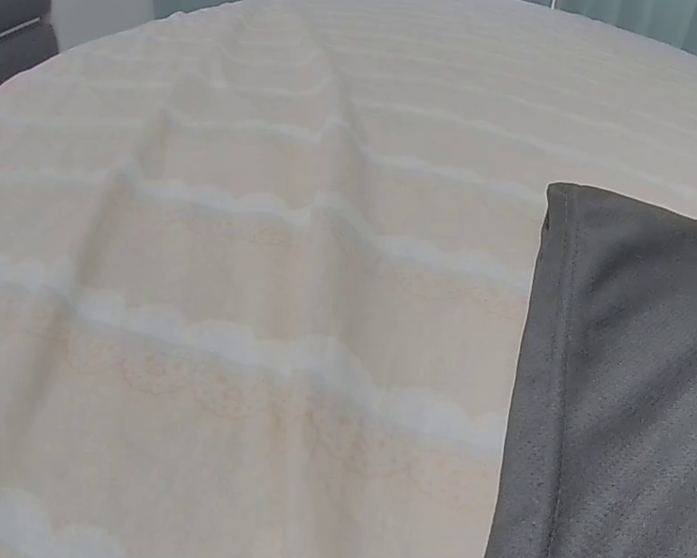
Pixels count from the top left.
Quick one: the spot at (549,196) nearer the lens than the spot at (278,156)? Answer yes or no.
yes
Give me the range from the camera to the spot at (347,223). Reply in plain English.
From the look of it, the spot at (347,223) is 206 millimeters from the camera.
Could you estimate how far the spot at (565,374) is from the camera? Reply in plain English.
The range from the camera to the spot at (565,374) is 133 millimeters.
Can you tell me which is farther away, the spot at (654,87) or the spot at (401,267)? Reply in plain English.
Between the spot at (654,87) and the spot at (401,267), the more distant from the lens is the spot at (654,87).
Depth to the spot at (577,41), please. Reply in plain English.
From the viewpoint of this photo, the spot at (577,41) is 672 millimeters away.
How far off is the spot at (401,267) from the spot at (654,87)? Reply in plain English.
The actual distance between the spot at (654,87) and the spot at (401,267) is close to 509 millimeters.
